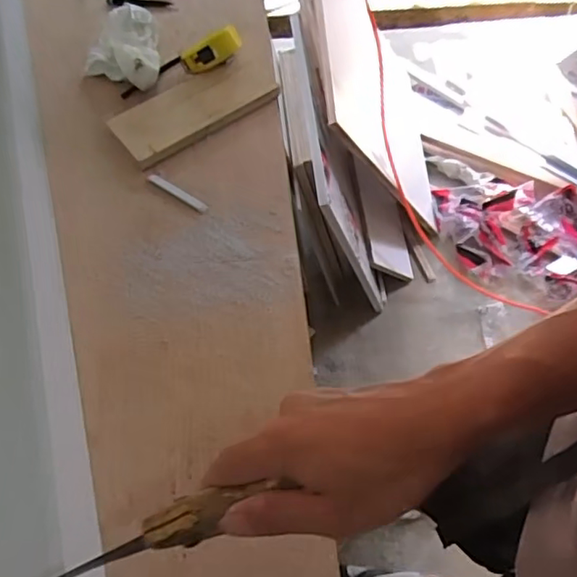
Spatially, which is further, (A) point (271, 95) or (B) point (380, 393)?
(A) point (271, 95)

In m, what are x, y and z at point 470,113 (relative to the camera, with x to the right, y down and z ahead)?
(0.571, -0.550, 1.808)

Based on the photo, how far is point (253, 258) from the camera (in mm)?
603

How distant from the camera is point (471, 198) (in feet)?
5.66

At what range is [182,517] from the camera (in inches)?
12.49

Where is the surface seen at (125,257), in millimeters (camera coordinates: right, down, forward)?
(-171, -32, 602)

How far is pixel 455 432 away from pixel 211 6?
77.4 centimetres

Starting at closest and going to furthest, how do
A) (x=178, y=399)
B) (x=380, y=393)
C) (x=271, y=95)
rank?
(x=380, y=393)
(x=178, y=399)
(x=271, y=95)

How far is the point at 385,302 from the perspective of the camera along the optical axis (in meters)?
1.58

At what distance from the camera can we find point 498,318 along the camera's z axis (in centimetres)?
156.0

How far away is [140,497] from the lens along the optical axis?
47.9cm

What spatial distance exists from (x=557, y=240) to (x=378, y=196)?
1.787 feet

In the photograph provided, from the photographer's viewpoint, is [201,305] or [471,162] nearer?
[201,305]

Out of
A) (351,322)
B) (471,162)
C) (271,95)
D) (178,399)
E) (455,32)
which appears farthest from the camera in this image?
(455,32)

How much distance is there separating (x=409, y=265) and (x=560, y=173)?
0.55 meters

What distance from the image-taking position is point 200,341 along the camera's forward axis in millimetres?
559

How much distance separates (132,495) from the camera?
0.48 meters

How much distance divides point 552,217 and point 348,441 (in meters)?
1.59

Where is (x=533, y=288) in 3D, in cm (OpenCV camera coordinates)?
(68.3, 0.1, 160.4)

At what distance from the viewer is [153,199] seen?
0.65 m

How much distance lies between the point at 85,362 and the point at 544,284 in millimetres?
1389

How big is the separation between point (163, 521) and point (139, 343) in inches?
10.20

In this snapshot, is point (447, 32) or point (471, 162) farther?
point (447, 32)
